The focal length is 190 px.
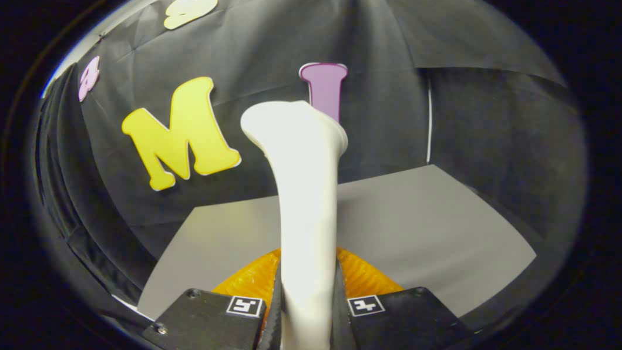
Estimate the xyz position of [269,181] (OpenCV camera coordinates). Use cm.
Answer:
(-12.1, 2.1, 54.1)

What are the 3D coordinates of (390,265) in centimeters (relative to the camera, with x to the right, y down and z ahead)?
(7.4, 9.6, 14.4)

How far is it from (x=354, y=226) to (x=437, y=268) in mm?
113

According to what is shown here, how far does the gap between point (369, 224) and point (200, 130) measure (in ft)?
1.51

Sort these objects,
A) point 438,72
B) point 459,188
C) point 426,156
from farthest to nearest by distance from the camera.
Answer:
point 426,156, point 438,72, point 459,188

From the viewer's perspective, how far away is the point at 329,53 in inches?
15.96

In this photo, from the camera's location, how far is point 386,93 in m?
0.46

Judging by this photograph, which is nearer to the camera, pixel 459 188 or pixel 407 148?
pixel 459 188

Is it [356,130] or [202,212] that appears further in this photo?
[356,130]

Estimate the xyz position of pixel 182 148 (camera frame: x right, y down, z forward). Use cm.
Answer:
(-34.4, -8.2, 41.9)

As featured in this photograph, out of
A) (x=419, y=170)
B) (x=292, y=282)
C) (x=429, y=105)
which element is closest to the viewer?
(x=292, y=282)

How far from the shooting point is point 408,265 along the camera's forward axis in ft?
0.45

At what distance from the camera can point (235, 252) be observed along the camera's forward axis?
0.644ft

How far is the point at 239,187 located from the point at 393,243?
18.02 inches

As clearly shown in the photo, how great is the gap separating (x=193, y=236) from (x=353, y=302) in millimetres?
266

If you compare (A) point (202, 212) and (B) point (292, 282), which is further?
(A) point (202, 212)

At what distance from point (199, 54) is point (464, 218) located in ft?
2.21

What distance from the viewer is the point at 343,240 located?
19.3 centimetres

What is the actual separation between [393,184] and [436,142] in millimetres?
392

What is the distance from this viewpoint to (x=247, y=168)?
20.02 inches

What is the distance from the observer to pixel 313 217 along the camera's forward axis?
0.12m

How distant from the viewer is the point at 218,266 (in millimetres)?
173

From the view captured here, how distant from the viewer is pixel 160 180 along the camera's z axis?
0.43m
